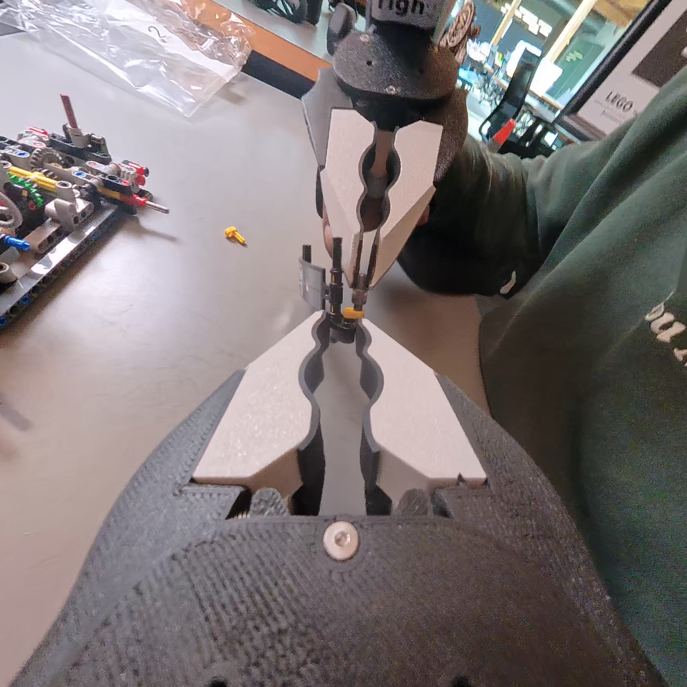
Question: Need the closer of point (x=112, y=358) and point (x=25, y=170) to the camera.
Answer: Point (x=112, y=358).

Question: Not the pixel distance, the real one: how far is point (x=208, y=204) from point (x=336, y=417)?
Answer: 23.0 centimetres.

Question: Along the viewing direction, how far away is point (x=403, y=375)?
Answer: 9.4 centimetres.

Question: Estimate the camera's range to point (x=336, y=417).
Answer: 19.5 centimetres.

